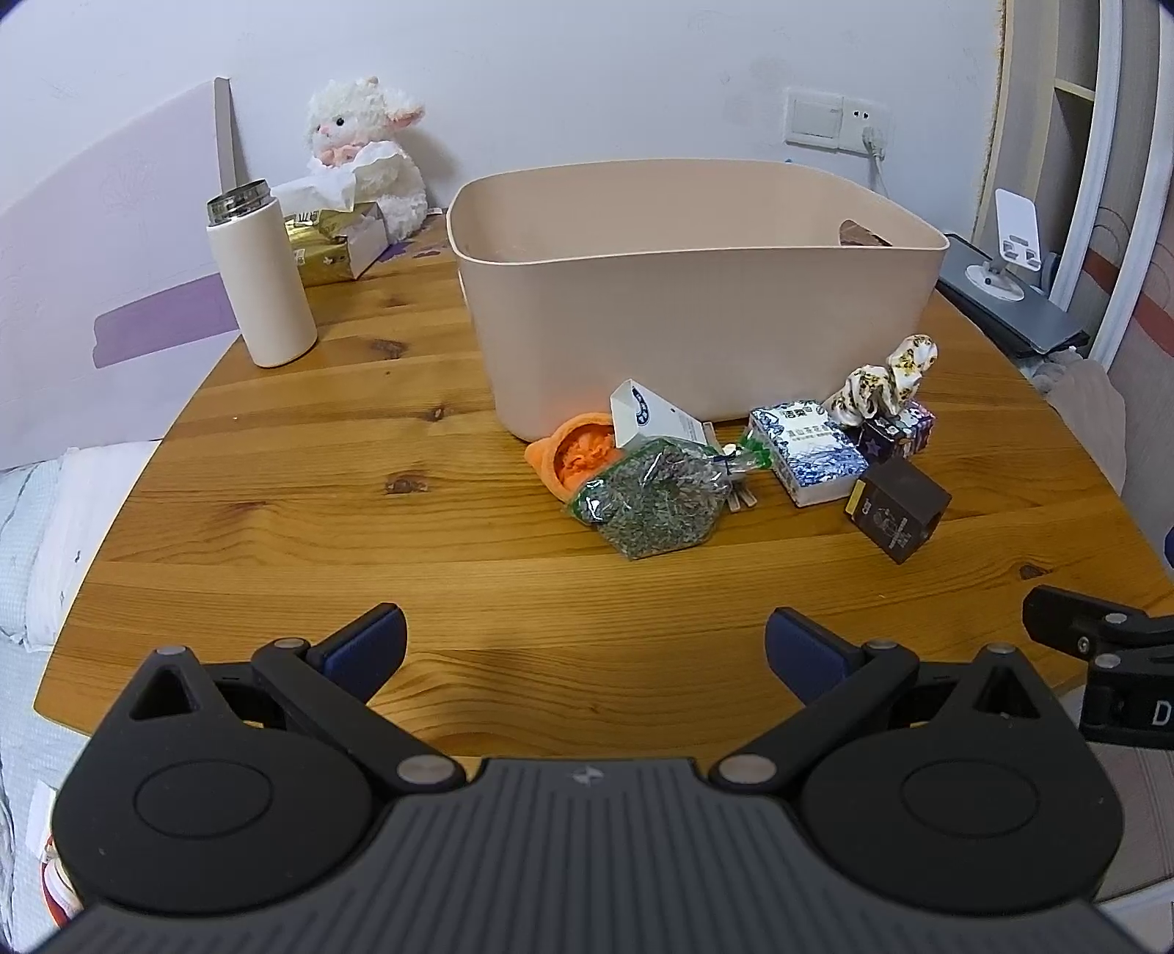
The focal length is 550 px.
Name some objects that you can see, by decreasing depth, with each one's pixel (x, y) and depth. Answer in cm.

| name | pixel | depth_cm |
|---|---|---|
| white plush sheep | [354, 126] | 50.7 |
| white phone stand | [1016, 219] | 50.4 |
| gold tissue pack | [329, 246] | 50.0 |
| white bottle | [252, 252] | 33.6 |
| orange plush toy | [584, 445] | 28.5 |
| small purple box | [879, 439] | 28.3 |
| patterned scrunchie | [869, 391] | 26.9 |
| blue white box | [814, 459] | 26.8 |
| white card | [640, 414] | 25.5 |
| green plastic bag | [664, 495] | 24.5 |
| beige storage bin | [726, 289] | 24.1 |
| small black box | [893, 503] | 23.5 |

